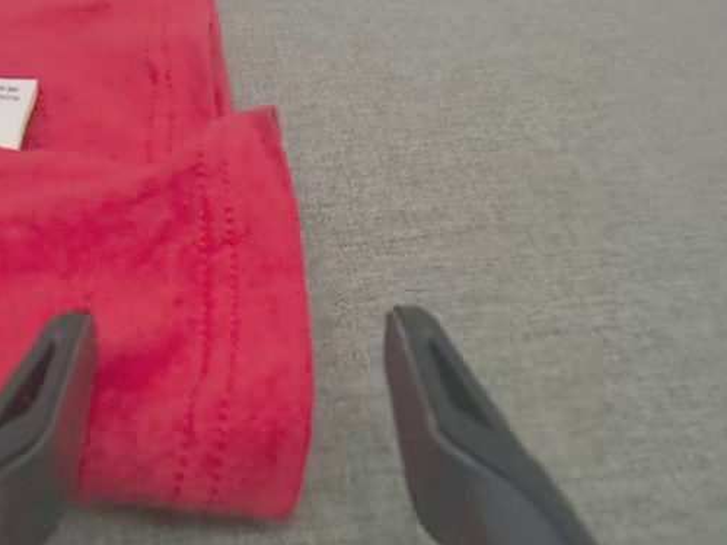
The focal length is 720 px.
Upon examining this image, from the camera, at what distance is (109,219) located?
0.125m

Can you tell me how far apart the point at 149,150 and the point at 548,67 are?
0.366 feet

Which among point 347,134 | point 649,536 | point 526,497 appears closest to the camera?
point 526,497

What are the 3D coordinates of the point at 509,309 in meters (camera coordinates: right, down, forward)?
(0.027, 0.007, 0.143)

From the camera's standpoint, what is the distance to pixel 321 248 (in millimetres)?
147

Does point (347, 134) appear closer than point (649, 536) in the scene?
No

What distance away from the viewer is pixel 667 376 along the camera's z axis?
0.138m

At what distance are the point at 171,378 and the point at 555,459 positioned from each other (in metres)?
0.063

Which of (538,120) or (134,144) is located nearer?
(134,144)

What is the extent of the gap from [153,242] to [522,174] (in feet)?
0.285

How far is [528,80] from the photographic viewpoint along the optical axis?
0.645 ft

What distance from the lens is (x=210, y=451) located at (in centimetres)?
10.4

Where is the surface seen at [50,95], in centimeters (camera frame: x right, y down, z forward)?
(-7.4, -4.2, 16.1)

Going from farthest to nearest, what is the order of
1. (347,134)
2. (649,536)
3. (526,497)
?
(347,134) → (649,536) → (526,497)

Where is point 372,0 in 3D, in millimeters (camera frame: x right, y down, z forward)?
(2, -82, 220)

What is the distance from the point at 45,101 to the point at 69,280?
0.205 feet

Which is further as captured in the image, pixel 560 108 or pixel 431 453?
pixel 560 108

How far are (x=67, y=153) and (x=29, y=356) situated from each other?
64 millimetres

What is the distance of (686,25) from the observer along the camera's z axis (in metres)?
0.228

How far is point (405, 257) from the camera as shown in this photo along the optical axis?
0.489 ft

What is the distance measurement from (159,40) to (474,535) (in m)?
0.148

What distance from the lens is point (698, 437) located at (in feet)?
0.430

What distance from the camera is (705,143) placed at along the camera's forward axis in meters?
0.187
